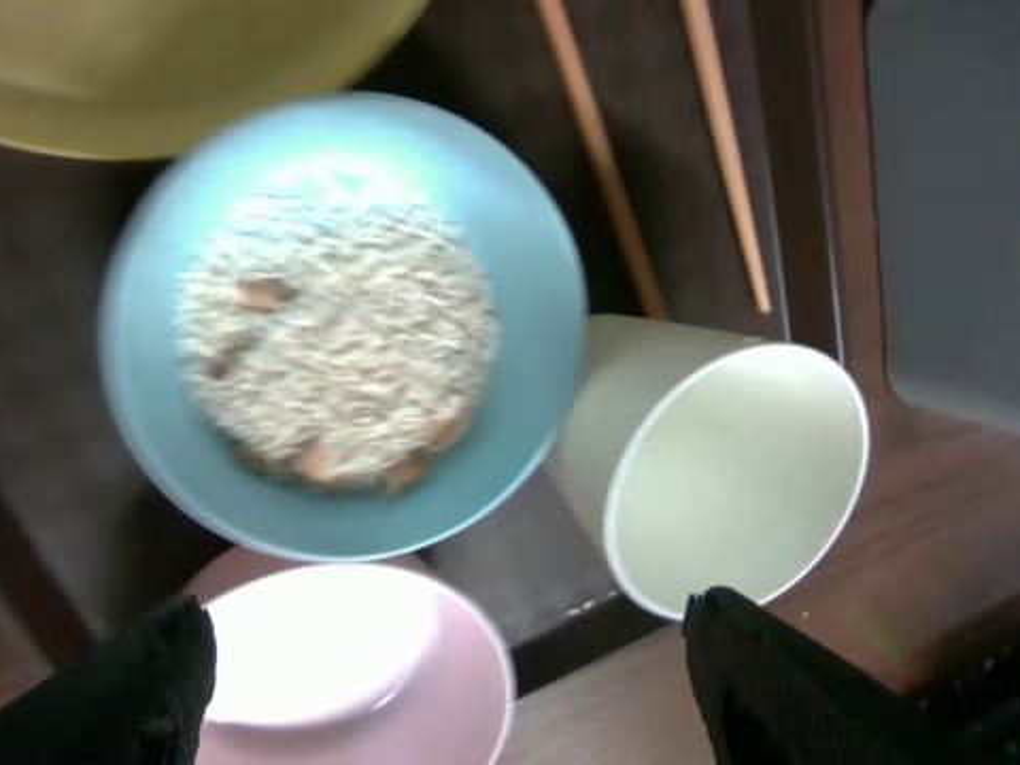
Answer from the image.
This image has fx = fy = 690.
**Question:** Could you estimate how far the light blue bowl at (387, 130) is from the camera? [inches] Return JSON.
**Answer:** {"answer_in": 6.7}

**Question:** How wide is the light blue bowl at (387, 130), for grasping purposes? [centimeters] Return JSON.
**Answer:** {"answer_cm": 11.9}

